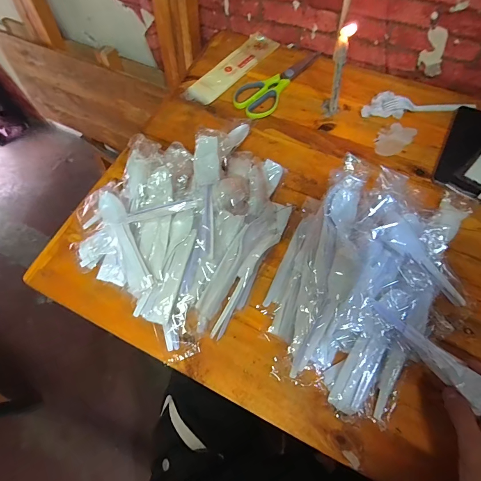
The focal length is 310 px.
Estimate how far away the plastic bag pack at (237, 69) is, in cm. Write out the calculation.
Edge pixels: (193, 100), (268, 38)
Actual size across the line of sight ≈ 18.4 cm
Size in the image = √((268 − 193)² + (100 − 38)²) = 97 px
Depth = focal length × actual size ÷ size in the image = 310 × 18.4 ÷ 97 = 58.8 cm
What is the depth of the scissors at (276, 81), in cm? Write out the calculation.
Edge pixels: (234, 94), (320, 54)
Actual size across the line of sight ≈ 17.4 cm
Size in the image = √((320 − 234)² + (94 − 54)²) = 95 px
Depth = focal length × actual size ÷ size in the image = 310 × 17.4 ÷ 95 = 56.8 cm
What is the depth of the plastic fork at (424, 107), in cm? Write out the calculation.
Edge pixels: (395, 96), (476, 106)
Actual size across the line of sight ≈ 13.7 cm
Size in the image = √((476 − 395)² + (106 − 96)²) = 82 px
Depth = focal length × actual size ÷ size in the image = 310 × 13.7 ÷ 82 = 51.8 cm
